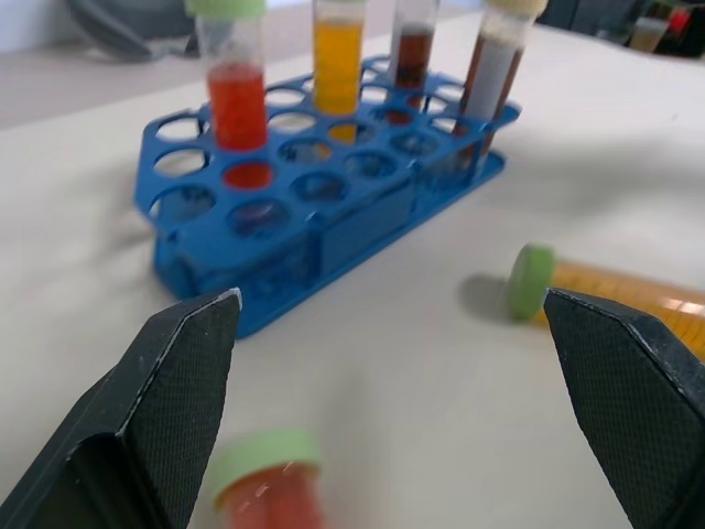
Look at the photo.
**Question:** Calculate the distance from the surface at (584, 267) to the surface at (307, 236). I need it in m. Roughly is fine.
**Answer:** The real-world distance between the surface at (584, 267) and the surface at (307, 236) is approximately 0.13 m.

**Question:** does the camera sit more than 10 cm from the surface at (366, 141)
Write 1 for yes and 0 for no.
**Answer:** 1

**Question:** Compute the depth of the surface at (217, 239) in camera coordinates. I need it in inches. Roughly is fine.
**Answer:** The depth of the surface at (217, 239) is 7 in.

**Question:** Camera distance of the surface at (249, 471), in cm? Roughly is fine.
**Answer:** The surface at (249, 471) has a depth from the camera of 13 cm.

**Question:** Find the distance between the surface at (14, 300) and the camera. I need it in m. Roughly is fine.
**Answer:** From the lens, the surface at (14, 300) is about 0.20 m away.

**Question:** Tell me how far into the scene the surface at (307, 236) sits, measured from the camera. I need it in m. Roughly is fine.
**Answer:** The surface at (307, 236) is at a depth of 0.19 m.

